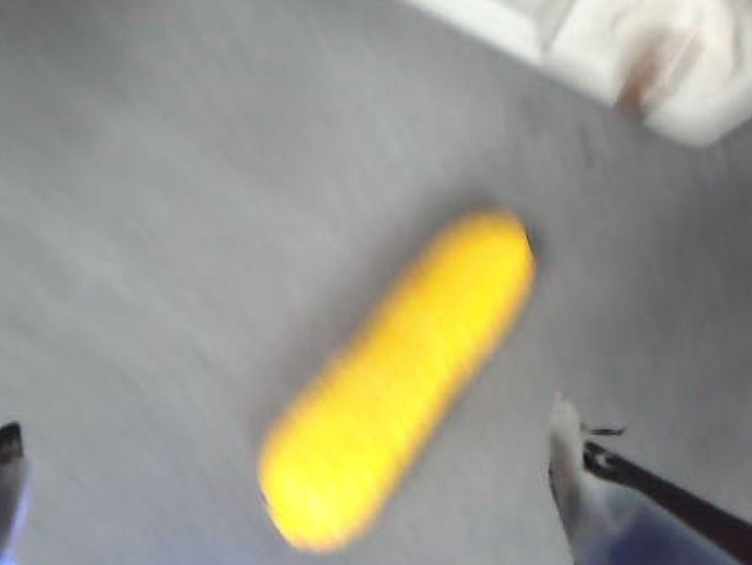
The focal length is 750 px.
I need the approach-axis distance from the fingertips to the corn at column 401, row 376.
A. 0.056 m B. 0.113 m C. 0.161 m D. 0.079 m
B
Compute the lateral displacement of the corn at column 401, row 376 from the center of the fingertips.
A. left 0.036 m B. right 0.036 m
B
